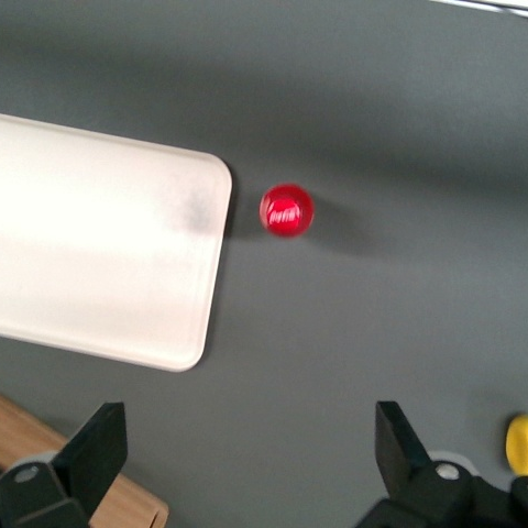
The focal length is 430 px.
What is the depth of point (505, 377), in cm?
52.8
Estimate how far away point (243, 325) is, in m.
0.527
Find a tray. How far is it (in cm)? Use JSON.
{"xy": [63, 237], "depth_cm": 51.6}
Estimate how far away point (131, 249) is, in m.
0.516
